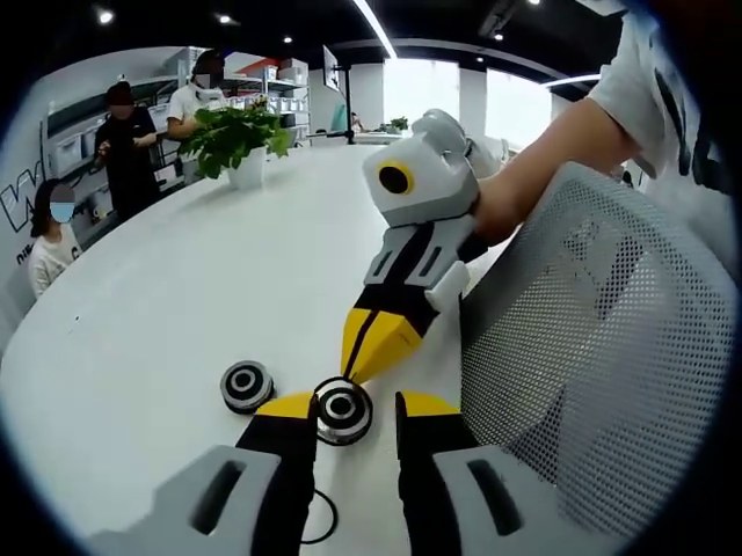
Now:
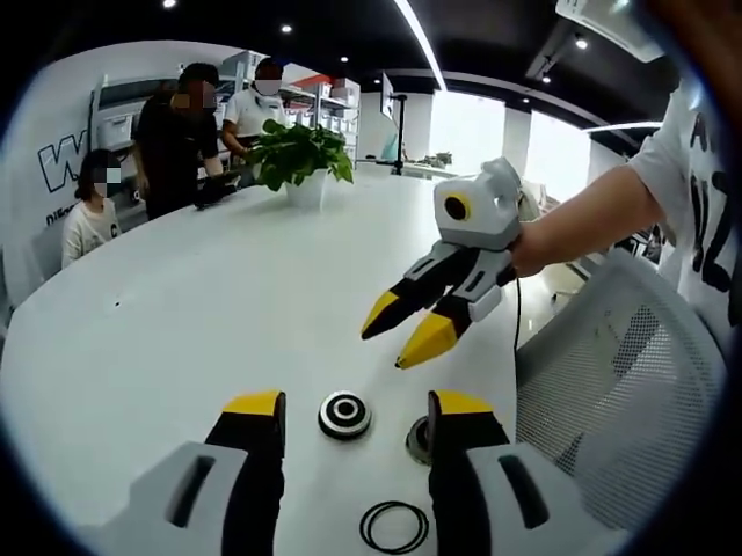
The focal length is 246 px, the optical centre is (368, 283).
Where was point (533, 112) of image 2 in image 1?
[488, 71]
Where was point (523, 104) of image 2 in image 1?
[477, 64]
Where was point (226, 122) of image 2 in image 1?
[171, 120]
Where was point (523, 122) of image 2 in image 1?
[479, 81]
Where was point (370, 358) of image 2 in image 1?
[283, 326]
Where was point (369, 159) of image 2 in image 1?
[319, 133]
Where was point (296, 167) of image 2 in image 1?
[231, 151]
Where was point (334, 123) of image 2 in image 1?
[284, 104]
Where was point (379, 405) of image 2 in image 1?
[289, 377]
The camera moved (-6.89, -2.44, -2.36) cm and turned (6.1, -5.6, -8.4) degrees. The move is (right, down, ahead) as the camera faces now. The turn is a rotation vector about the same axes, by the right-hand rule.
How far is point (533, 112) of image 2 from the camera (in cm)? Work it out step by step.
Match in image 1: (488, 71)
Lens distortion: too large to triangulate
Depth by eye ≈ 342.4 cm
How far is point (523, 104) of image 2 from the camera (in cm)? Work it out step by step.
Match in image 1: (477, 64)
Lens distortion: too large to triangulate
Depth by eye ≈ 341.8 cm
